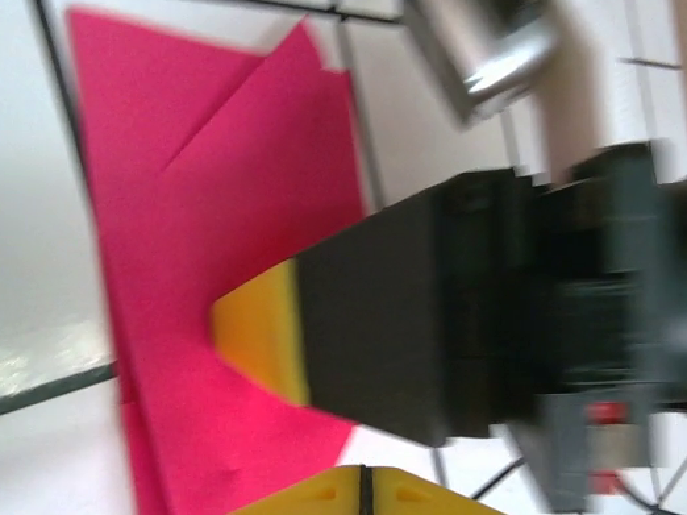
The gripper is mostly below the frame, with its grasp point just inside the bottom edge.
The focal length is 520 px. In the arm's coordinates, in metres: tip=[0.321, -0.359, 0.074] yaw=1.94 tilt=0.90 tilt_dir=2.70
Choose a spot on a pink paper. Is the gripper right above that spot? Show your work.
Pink paper: at (220, 154)
Spot straight below the gripper: (199, 444)
Gap right in the image: about 0.003 m
Gap up in the image: about 0.085 m
Image right, in the arm's axes = (cos(yaw), sin(yaw)) = (cos(1.94), sin(1.94)) = (-0.361, 0.933)
Image up, in the arm's axes = (-sin(yaw), cos(yaw)) = (-0.933, -0.361)
Move = gap right * image right + gap up * image up = 0.003 * (-0.361, 0.933) + 0.085 * (-0.933, -0.361) = (-0.080, -0.028) m
Goal = tip + move = (0.321, -0.359) + (-0.080, -0.028) = (0.241, -0.387) m
Distance to move = sqrt((-0.080)^2 + (-0.028)^2) = 0.085 m
Lined up (within 0.02 m)? 0.085 >= 0.02, so no
